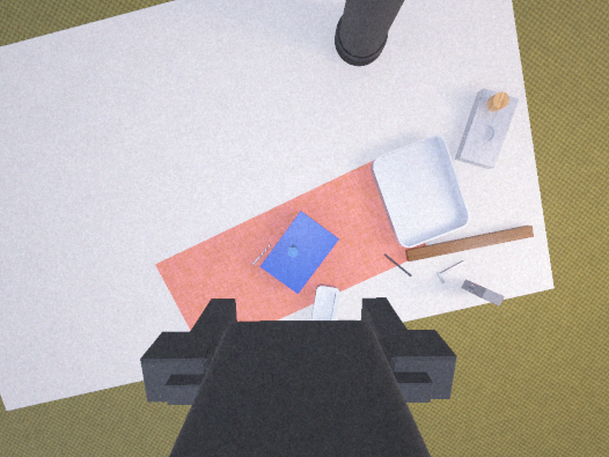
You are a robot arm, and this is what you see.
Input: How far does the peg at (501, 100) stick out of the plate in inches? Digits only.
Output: 0.7
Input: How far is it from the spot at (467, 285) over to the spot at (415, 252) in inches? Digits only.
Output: 4.7
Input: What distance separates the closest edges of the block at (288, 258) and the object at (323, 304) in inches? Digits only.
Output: 0.9
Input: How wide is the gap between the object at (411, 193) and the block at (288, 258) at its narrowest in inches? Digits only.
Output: 4.0
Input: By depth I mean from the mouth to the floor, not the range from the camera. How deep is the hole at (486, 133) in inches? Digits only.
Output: 0.2
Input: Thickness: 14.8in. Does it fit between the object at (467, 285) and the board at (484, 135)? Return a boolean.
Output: False
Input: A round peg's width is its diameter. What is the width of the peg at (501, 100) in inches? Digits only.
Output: 1.1
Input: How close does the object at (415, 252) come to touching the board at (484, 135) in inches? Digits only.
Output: 4.7
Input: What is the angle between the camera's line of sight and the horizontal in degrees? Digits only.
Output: 85
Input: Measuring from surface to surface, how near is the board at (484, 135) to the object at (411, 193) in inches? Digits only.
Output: 0.6
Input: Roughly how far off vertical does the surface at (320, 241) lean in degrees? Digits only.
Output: 90
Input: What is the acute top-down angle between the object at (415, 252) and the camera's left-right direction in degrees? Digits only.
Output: 12
